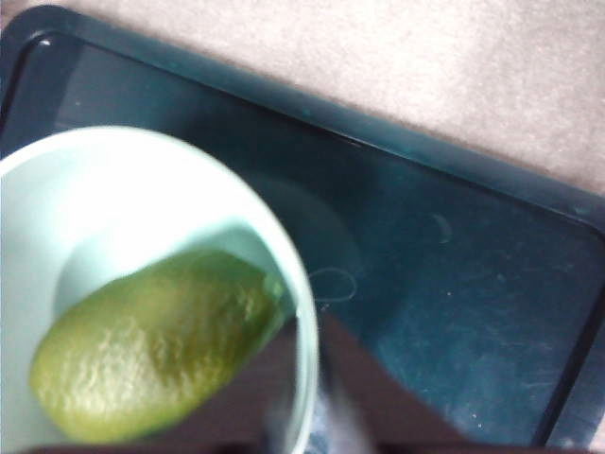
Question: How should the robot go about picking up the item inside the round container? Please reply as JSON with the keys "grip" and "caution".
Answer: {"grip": "close gently around its sides", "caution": "avoid squeezing hard or knocking the rim"}

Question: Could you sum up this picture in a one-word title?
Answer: Produce

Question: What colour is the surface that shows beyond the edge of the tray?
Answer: The surface beyond the tray is light grey.

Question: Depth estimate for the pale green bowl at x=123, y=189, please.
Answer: 14.1 cm

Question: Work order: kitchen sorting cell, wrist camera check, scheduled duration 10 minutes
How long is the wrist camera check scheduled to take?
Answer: The wrist camera check is scheduled to take 10 minutes.

